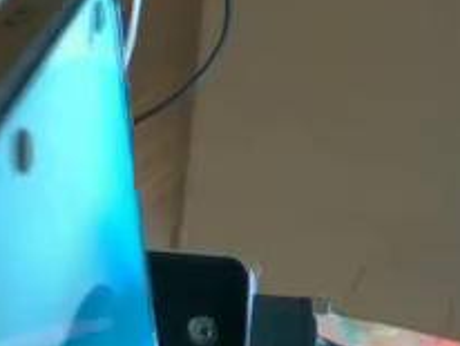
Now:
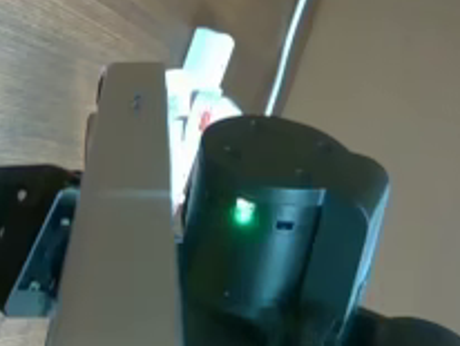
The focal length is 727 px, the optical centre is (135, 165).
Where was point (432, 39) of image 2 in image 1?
out of view
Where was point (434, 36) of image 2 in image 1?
out of view
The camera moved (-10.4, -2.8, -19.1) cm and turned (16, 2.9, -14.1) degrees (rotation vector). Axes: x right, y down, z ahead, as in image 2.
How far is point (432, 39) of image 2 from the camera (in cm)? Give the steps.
Same point in image 1: out of view, so can't triangulate
Depth ≈ 94.7 cm
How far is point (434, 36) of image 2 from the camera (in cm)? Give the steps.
Same point in image 1: out of view, so can't triangulate
Depth ≈ 94.5 cm
